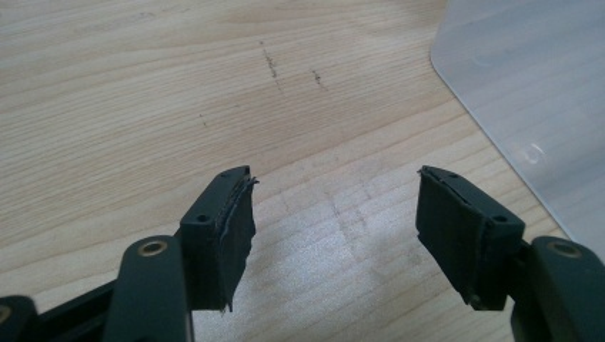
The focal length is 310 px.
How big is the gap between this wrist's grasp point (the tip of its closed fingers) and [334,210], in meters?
0.03

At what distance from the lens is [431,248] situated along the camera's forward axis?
0.306ft

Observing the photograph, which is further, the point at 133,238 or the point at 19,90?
the point at 19,90

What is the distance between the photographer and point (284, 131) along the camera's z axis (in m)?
0.15

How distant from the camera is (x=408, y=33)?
0.594 ft

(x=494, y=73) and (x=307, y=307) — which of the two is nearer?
(x=307, y=307)

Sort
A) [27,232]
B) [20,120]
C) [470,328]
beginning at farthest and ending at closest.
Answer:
[20,120] > [27,232] > [470,328]

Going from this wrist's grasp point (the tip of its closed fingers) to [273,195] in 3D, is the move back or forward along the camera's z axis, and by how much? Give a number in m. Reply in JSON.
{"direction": "forward", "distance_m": 0.026}

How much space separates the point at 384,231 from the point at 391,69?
9.1cm

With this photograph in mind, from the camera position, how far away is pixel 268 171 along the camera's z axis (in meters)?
0.14

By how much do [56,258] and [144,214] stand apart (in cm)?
3.8

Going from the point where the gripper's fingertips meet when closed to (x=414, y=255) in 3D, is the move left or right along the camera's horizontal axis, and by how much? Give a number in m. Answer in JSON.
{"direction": "right", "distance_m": 0.035}

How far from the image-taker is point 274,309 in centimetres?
11.7

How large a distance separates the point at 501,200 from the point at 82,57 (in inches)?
9.20

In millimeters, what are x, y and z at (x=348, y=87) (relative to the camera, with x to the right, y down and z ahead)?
(24, -44, 164)

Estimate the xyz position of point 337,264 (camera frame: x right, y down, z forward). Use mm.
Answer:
(14, 38, 124)

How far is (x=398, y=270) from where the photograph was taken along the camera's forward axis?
0.12m

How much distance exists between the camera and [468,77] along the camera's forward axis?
165 millimetres

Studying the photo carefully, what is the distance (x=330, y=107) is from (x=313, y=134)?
1.9 centimetres

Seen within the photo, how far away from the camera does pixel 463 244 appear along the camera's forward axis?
7.6 cm

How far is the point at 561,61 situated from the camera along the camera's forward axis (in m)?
0.17

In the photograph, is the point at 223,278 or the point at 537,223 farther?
the point at 537,223

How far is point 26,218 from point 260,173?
10.5 centimetres

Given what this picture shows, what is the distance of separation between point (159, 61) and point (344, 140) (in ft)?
0.38

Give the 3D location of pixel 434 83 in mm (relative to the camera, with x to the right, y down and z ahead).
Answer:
(70, -46, 164)

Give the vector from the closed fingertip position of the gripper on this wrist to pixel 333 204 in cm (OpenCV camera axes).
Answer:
(0.3, 1.3, 2.4)

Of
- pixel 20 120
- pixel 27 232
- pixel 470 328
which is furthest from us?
pixel 20 120
